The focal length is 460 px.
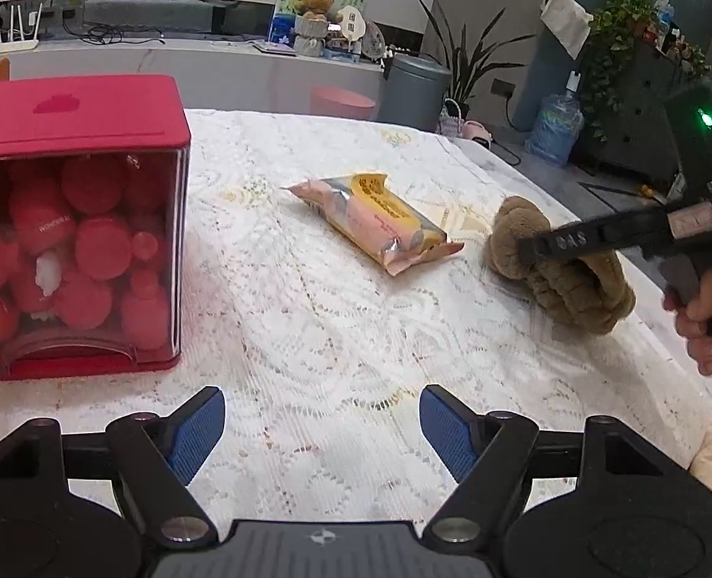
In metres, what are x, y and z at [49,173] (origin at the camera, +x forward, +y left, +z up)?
(0.138, 0.109, 0.042)

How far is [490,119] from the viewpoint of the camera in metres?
2.494

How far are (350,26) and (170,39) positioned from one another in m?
0.744

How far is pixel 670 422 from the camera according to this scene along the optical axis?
0.842 feet

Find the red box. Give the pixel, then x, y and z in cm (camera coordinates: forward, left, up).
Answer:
(54, 224), at (15.0, 11.3, 2.4)

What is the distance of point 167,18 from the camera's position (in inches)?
60.04

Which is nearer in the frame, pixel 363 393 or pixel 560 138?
pixel 363 393

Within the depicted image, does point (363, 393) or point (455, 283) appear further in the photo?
point (455, 283)

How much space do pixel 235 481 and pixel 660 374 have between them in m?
0.310

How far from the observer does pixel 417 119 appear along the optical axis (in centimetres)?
173.7

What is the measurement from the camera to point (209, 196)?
34.3 centimetres

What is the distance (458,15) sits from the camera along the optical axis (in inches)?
78.15

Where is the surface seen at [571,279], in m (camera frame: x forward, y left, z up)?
(0.290, -0.144, 0.006)

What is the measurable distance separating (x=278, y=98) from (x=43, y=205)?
5.571 ft

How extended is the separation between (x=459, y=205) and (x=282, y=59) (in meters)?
1.423

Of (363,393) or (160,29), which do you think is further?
(160,29)

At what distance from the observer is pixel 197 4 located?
153.8 centimetres

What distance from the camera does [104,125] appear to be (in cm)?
15.2
